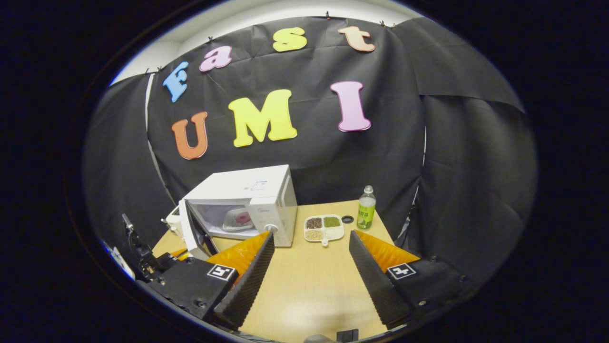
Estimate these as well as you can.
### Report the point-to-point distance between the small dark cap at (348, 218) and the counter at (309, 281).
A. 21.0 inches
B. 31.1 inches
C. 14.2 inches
C

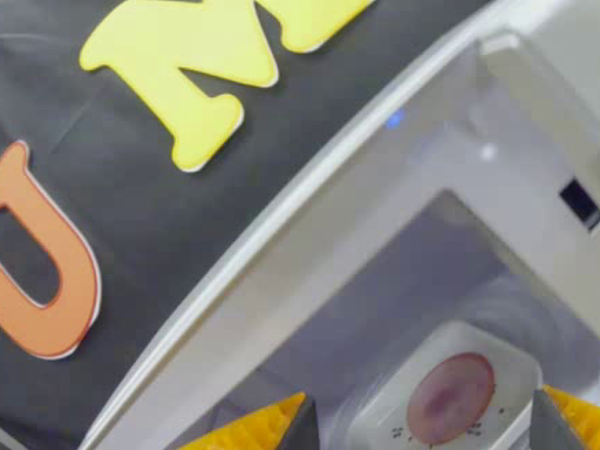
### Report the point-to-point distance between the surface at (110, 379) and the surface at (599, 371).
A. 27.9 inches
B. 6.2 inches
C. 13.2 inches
A

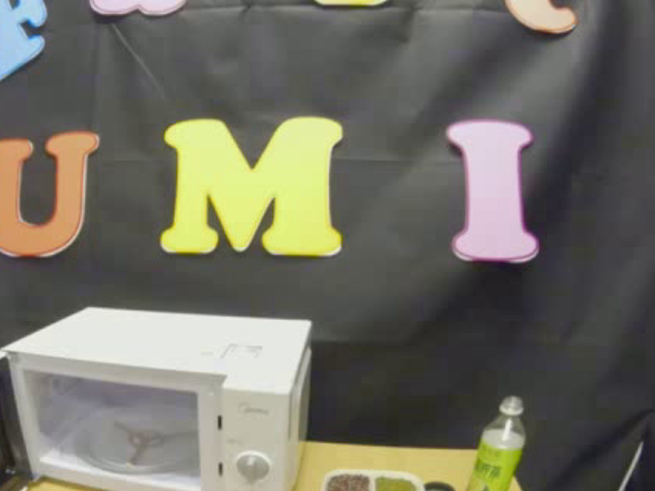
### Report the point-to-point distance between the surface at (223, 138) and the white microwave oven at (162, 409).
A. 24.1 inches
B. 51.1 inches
A

